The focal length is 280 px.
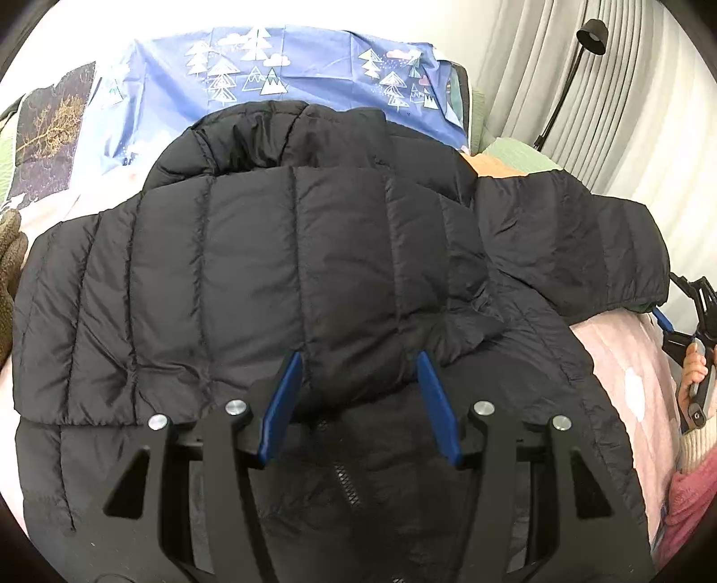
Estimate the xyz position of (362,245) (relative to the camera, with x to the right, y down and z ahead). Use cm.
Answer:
(0.2, -2.3, 16.2)

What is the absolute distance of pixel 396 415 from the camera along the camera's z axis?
15.0 centimetres

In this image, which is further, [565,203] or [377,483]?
[565,203]

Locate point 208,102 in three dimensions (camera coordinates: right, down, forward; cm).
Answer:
(-45.8, -55.3, 61.2)

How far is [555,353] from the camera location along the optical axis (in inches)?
7.63

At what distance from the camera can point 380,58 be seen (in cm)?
76.7

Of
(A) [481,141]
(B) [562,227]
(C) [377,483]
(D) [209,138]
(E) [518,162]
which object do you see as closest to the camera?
(C) [377,483]

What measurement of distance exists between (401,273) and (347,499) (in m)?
0.140

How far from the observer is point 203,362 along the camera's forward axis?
0.132m

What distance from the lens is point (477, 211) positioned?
0.857 feet

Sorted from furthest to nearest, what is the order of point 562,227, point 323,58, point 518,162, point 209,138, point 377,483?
point 518,162, point 323,58, point 562,227, point 209,138, point 377,483

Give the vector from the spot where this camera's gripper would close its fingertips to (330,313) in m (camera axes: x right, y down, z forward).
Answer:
(-0.015, -0.019, 0.014)

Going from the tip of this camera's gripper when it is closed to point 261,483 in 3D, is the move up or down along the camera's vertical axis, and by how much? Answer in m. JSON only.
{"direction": "down", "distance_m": 0.069}

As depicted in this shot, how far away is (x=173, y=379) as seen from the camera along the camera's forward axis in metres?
0.138

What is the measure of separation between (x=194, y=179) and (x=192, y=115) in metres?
0.740

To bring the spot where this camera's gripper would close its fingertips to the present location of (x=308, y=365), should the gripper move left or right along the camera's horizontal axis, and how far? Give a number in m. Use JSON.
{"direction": "left", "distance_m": 0.025}

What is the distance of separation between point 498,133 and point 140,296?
155.4 cm

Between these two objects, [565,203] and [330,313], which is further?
[565,203]

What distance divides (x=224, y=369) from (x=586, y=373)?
28.5 centimetres

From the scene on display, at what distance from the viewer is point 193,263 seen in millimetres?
139

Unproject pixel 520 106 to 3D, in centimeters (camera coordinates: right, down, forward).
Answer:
(79.7, -87.0, 96.8)

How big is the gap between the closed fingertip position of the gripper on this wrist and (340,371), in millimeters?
17

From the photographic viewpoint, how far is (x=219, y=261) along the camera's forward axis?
141 mm

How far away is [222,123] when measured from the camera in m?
0.160

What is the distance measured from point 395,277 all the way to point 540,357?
148mm

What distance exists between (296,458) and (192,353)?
0.081 metres

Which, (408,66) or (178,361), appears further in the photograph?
(408,66)
